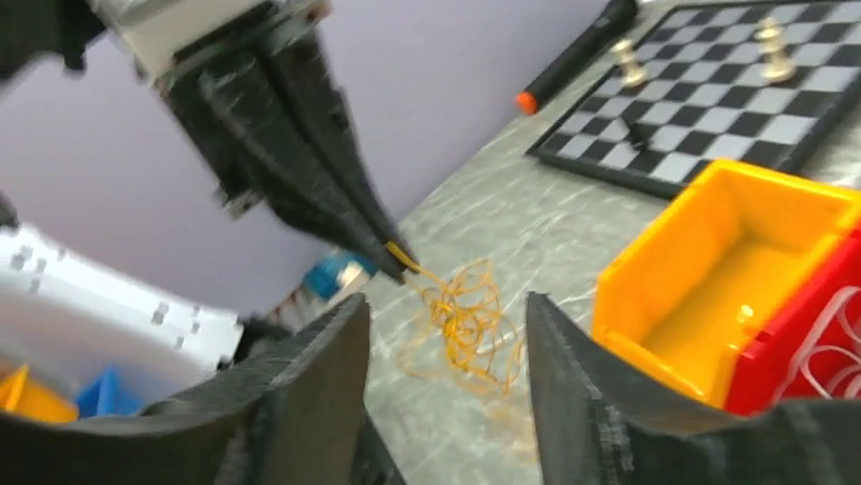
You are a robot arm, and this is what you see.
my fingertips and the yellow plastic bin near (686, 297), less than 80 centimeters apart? Yes.
